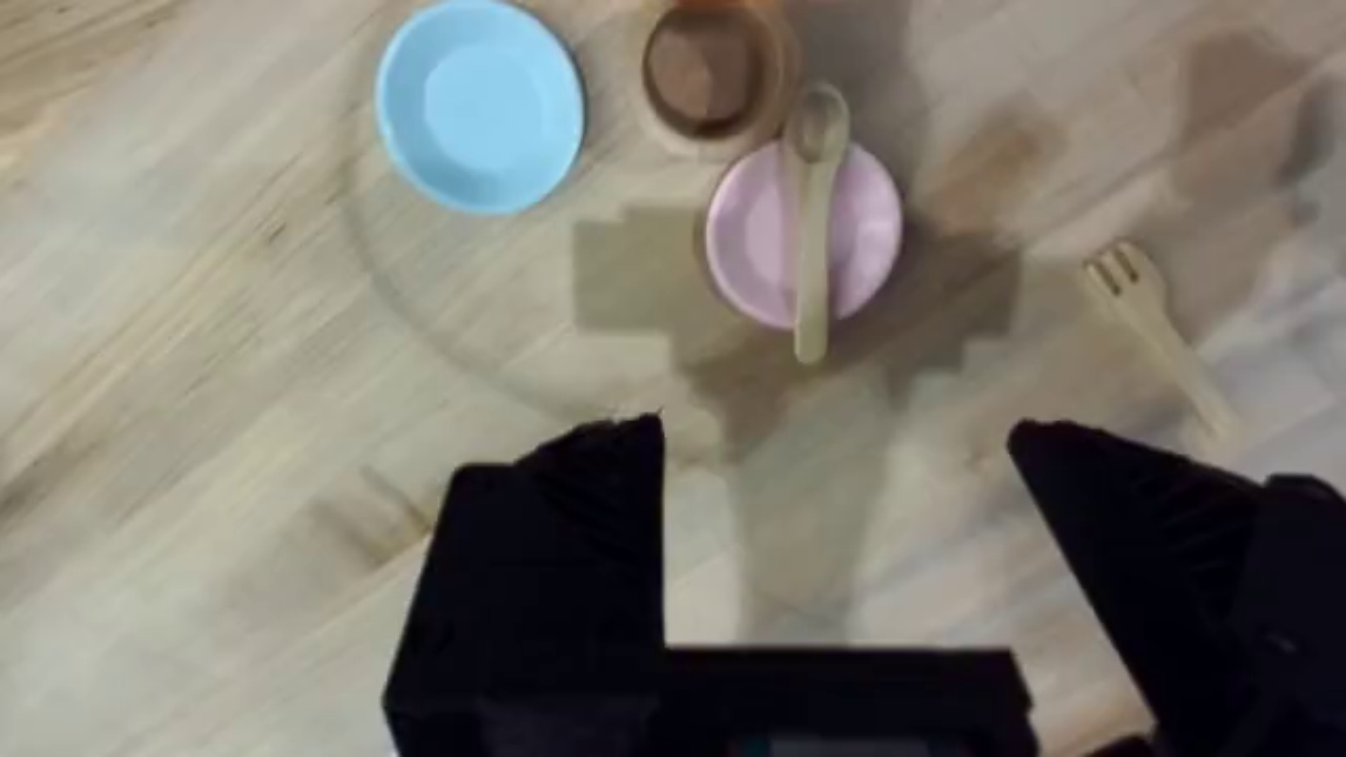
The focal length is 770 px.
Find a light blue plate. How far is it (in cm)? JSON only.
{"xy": [478, 95], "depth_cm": 29.9}
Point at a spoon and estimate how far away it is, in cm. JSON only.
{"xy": [821, 118], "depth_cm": 29.1}
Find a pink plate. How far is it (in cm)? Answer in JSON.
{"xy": [753, 217], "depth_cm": 31.5}
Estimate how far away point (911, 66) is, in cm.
29.9
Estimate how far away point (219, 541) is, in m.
0.375
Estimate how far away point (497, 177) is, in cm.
30.9
